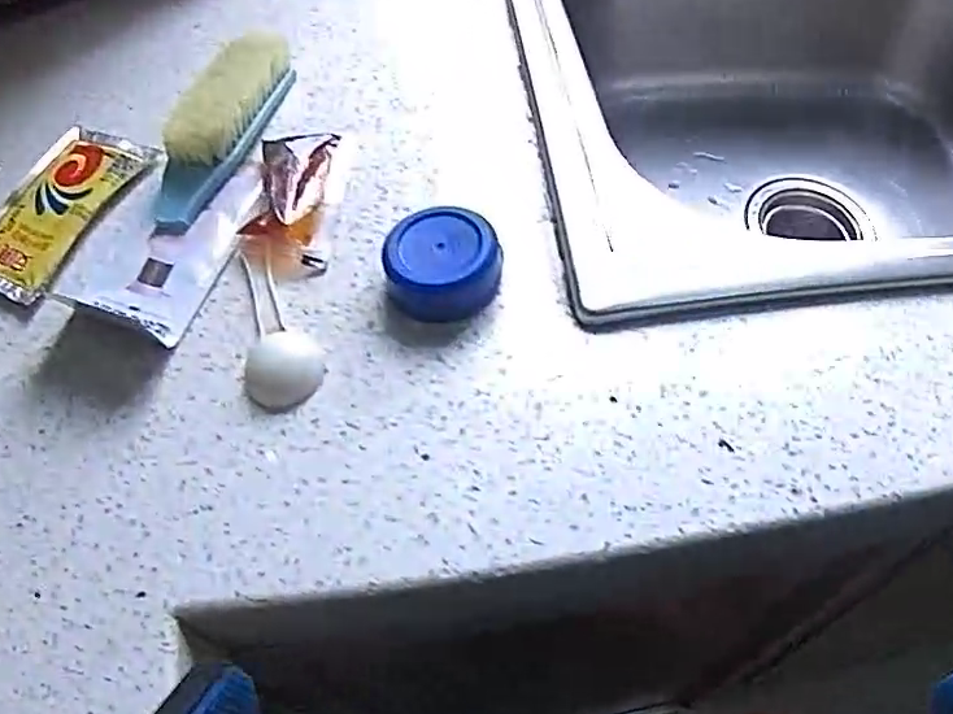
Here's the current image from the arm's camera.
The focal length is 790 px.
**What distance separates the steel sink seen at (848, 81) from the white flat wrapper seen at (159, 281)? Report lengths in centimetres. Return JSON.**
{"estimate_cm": 59}

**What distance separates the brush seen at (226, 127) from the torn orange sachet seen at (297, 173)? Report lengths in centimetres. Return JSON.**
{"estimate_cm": 4}

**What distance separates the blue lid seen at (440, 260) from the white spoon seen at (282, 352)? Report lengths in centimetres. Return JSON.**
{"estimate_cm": 7}

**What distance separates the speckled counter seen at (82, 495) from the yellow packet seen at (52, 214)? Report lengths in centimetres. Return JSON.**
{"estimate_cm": 15}

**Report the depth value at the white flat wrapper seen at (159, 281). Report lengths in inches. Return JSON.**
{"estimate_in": 11}

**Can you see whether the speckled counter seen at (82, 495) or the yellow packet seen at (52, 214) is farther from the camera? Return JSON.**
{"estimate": "yellow packet"}

